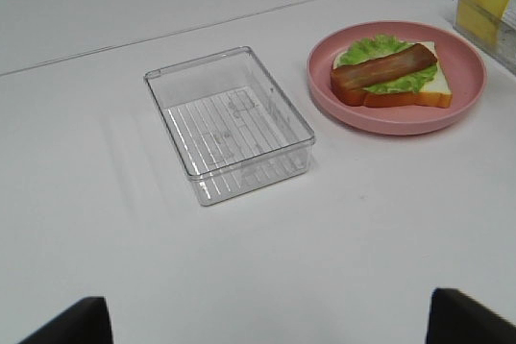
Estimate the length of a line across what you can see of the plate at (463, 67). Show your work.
Actual size: about 20.3 cm
Edges: (308, 78), (485, 78)
Apparent size = 485 - 308 = 177 px
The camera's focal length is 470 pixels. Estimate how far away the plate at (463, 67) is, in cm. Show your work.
Depth = focal length * actual size / apparent size = 470 * 20.3 / 177 = 53.9 cm
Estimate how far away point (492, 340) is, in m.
0.091
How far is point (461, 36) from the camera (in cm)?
66.2
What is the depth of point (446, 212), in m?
0.460
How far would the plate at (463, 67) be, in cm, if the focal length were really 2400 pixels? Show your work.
Depth = focal length * actual size / apparent size = 2400 * 20.3 / 177 = 275.3 cm
